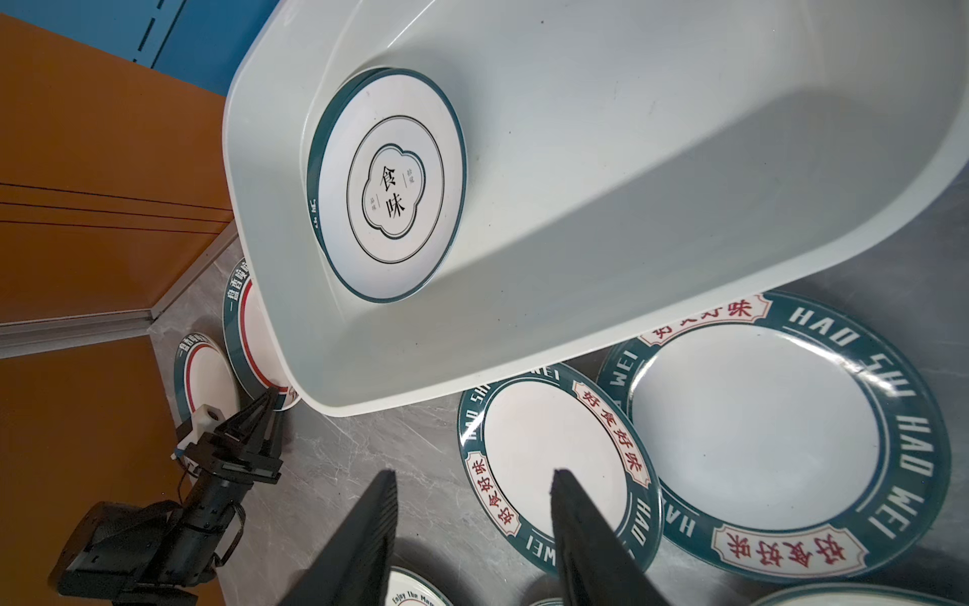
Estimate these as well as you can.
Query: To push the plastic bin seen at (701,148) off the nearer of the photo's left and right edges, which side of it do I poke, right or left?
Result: left
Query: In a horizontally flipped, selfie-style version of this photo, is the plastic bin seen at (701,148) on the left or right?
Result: left
